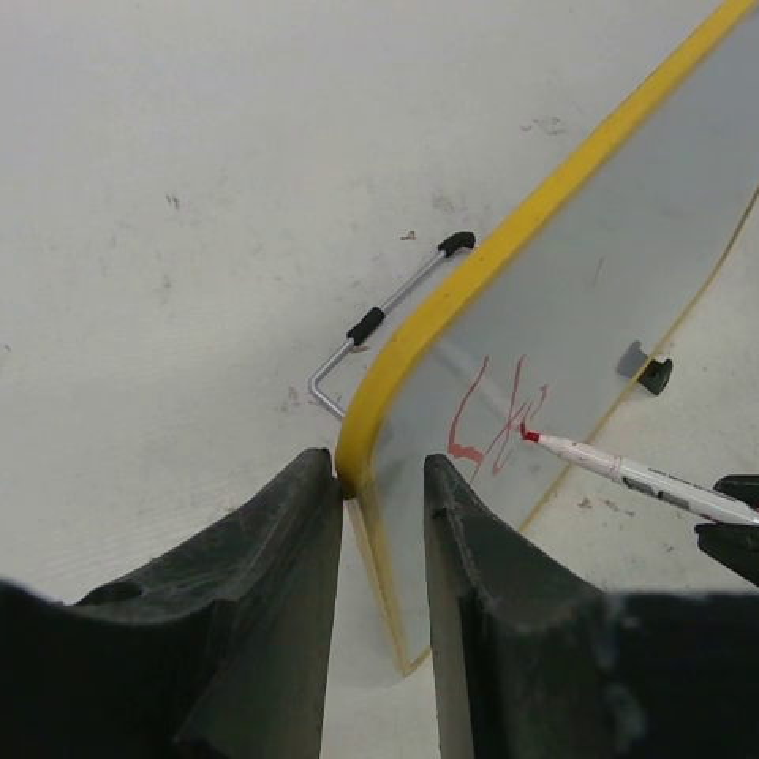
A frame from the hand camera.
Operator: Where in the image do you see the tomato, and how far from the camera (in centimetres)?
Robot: not in frame
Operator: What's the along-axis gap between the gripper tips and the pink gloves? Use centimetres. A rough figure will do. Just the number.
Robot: not in the image
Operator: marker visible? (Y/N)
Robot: Y
